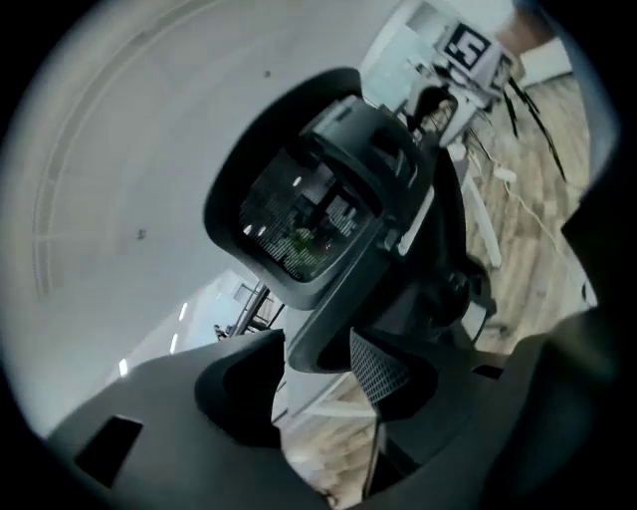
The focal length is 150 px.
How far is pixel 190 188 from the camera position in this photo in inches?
82.19

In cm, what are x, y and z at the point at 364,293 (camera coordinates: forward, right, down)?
(15.6, 5.0, 4.2)

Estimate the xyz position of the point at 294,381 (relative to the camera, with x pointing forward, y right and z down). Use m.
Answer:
(0.492, -0.097, 0.506)

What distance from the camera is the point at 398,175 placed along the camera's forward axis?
0.112 metres

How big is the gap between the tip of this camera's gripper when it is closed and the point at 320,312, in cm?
4.9

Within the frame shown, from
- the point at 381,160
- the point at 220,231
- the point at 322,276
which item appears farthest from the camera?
the point at 322,276

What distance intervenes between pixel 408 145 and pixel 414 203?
53mm

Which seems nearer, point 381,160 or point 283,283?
point 381,160

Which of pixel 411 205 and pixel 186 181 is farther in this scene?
pixel 186 181

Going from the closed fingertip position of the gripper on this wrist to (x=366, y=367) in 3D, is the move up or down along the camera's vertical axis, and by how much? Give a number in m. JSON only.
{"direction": "down", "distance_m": 0.022}

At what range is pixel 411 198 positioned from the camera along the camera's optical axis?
121 millimetres

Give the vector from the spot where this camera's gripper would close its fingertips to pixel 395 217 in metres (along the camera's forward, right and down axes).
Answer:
(0.015, 0.062, -0.087)

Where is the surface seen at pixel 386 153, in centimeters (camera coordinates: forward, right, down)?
(10.7, 5.8, -8.6)

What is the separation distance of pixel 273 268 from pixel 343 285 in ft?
0.310

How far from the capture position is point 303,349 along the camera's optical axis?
6.52 inches

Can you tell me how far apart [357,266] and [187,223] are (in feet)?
11.477

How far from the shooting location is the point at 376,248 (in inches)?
5.67

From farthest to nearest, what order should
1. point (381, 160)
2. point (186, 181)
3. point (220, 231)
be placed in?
point (186, 181), point (220, 231), point (381, 160)

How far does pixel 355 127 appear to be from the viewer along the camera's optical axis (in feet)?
0.302

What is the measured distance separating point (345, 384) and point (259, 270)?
438mm

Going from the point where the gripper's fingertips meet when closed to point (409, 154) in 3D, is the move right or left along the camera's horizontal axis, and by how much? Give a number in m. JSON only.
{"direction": "right", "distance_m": 0.074}

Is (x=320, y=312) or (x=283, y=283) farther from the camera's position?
(x=283, y=283)

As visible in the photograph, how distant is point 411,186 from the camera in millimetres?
118

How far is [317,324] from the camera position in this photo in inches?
6.29

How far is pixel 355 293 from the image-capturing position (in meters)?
0.155

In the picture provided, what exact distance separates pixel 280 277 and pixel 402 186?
0.562 ft

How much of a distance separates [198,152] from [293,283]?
3.084m
